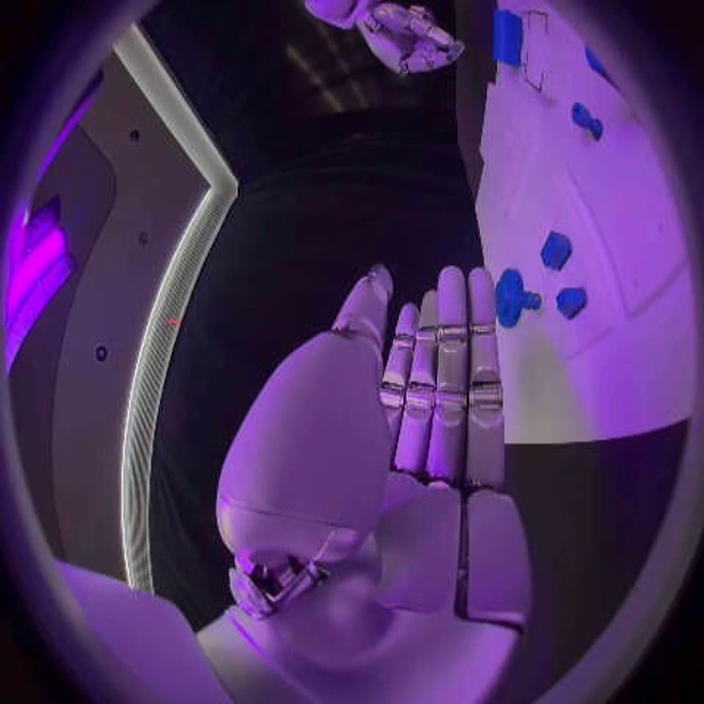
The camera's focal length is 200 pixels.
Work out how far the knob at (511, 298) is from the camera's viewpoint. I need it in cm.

Estimated at 17.9 centimetres.

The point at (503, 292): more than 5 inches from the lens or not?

yes

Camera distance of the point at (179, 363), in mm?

The depth is 940 millimetres.

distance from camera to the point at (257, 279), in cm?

It's about 94.9 centimetres away.

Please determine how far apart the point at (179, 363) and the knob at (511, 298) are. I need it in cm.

That's roughly 147.3 centimetres.

